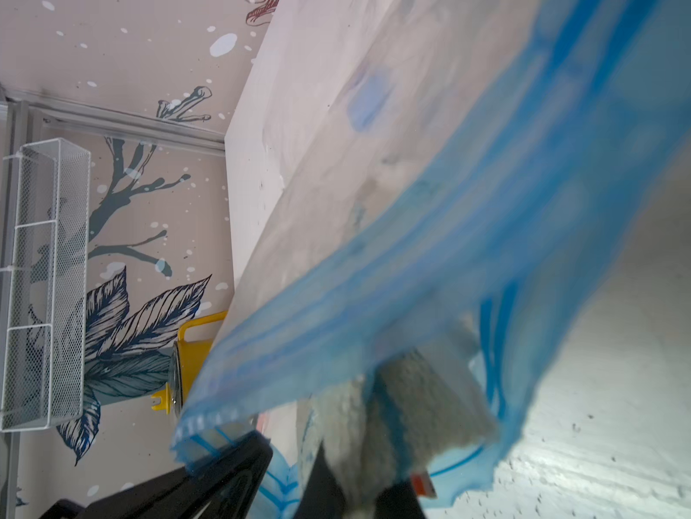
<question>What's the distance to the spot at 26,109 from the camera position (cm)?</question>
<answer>about 55.8 centimetres</answer>
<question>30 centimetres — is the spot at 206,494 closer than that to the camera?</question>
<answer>yes</answer>
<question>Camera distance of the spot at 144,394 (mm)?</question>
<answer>about 620 millimetres</answer>
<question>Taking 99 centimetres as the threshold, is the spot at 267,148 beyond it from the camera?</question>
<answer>no</answer>
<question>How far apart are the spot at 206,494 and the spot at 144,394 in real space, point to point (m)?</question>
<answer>about 0.613 metres</answer>
